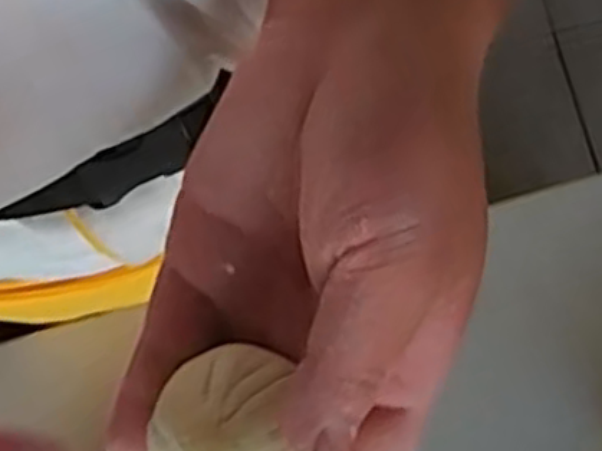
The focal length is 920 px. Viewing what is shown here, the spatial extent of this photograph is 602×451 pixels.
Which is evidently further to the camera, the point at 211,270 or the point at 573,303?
the point at 573,303

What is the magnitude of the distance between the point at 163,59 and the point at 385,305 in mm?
107

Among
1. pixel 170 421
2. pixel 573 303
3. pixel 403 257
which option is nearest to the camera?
pixel 403 257

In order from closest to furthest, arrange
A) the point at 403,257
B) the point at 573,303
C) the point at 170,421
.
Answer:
the point at 403,257, the point at 170,421, the point at 573,303

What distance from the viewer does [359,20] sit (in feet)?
0.731

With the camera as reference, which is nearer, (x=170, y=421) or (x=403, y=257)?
(x=403, y=257)

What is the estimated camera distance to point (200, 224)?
0.244m

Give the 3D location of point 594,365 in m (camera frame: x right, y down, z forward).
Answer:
(0.153, 0.074, 0.470)

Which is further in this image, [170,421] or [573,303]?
[573,303]

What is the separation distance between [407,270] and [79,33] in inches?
4.46

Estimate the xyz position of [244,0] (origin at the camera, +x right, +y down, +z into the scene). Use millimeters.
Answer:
(-17, -68, 277)

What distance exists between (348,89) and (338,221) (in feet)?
0.107

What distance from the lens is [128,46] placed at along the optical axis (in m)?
0.259

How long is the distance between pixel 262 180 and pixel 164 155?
10.8 centimetres

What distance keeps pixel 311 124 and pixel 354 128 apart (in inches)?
0.51

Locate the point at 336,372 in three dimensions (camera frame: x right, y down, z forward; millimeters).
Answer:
(8, 33, 208)

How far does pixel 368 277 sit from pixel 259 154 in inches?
1.82

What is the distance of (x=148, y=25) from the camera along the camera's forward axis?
0.258m

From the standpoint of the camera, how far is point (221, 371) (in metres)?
0.229

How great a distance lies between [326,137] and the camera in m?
0.215

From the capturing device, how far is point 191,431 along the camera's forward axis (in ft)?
0.727

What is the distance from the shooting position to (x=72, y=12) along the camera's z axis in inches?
9.71

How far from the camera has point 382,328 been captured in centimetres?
20.7
